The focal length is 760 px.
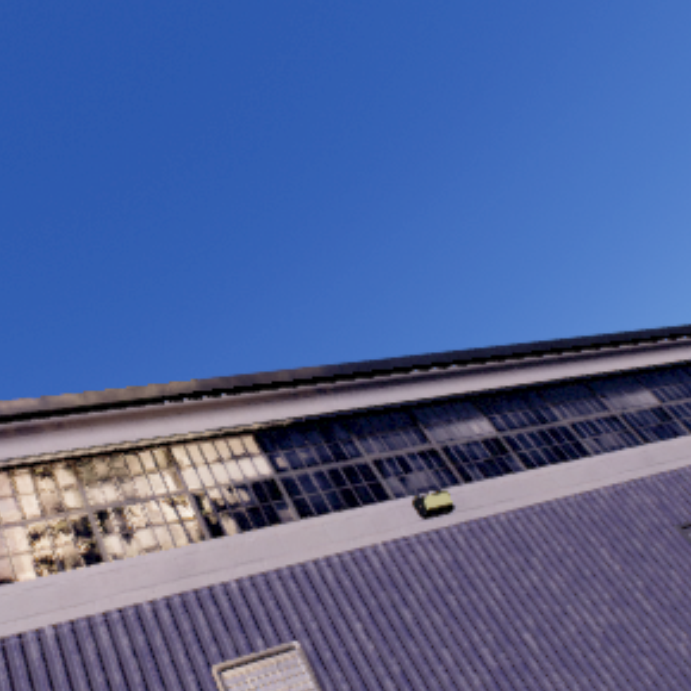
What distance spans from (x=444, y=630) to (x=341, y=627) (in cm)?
124

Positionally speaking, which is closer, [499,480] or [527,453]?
[499,480]

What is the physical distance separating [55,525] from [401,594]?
392 cm

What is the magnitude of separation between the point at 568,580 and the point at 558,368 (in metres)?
4.45

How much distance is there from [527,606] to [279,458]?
335 cm

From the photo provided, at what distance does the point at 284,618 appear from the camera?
7.92 meters

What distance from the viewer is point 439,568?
30.6 ft

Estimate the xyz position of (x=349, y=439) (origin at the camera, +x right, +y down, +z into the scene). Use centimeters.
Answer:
(-4, 132, 1053)

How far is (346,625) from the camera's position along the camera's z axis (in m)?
8.17

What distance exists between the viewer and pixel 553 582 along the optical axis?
991cm

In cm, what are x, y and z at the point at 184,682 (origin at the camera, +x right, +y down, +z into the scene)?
(-154, 320, 694)

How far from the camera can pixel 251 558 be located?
27.1 ft

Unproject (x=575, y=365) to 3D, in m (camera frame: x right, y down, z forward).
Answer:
(3.69, 0.40, 13.91)

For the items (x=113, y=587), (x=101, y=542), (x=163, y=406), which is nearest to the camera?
(x=113, y=587)

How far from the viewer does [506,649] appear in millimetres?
8851

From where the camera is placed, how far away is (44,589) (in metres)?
6.97

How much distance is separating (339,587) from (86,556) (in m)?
2.79

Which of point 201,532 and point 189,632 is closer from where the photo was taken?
point 189,632

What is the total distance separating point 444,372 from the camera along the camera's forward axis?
483 inches

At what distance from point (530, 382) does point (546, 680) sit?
523 centimetres

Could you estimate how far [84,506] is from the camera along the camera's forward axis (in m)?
8.00

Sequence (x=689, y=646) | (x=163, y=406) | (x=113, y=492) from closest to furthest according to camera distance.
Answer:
(x=113, y=492), (x=163, y=406), (x=689, y=646)

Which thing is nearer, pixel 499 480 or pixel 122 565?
pixel 122 565
